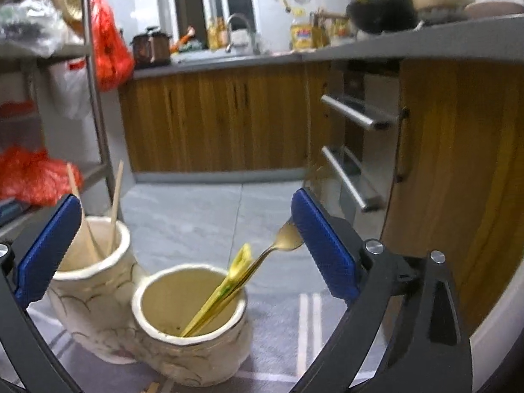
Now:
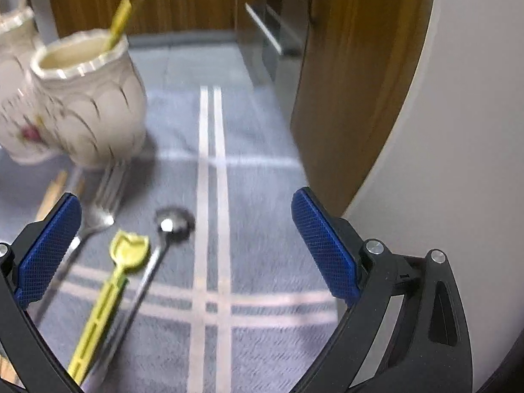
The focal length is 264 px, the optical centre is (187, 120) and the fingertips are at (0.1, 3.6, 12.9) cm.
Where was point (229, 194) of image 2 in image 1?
out of view
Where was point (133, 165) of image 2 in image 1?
[229, 382]
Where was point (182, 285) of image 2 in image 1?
out of view
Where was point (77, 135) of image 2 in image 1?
[182, 375]
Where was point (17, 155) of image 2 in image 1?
[101, 356]
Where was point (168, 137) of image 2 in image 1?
[266, 355]
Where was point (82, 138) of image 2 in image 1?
[187, 378]
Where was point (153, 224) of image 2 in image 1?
out of view
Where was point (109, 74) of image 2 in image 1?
[226, 337]
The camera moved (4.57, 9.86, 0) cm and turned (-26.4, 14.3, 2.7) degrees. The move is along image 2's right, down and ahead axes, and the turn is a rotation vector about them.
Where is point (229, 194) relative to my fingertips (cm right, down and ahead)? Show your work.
Match in image 1: out of view, so can't triangulate
Depth ≈ 19.1 cm
Right of the camera ≈ 3.1 cm
Down from the camera ≈ 5.5 cm
From the fingertips = (right, down, depth) - fingertips = (3.1, 5.5, 19.1) - (0.1, 3.6, 12.9) = (3.0, 1.9, 6.2) cm
Between the fingers? no
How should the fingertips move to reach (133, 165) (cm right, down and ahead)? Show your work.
Match in image 1: (229, 382)
Lens distortion: too large to triangulate
Depth ≈ 21.9 cm
Right of the camera ≈ -4.7 cm
Down from the camera ≈ 3.9 cm
From the fingertips = (right, down, depth) - fingertips = (-4.7, 3.9, 21.9) - (0.1, 3.6, 12.9) = (-4.8, 0.3, 9.0) cm
Between the fingers? no
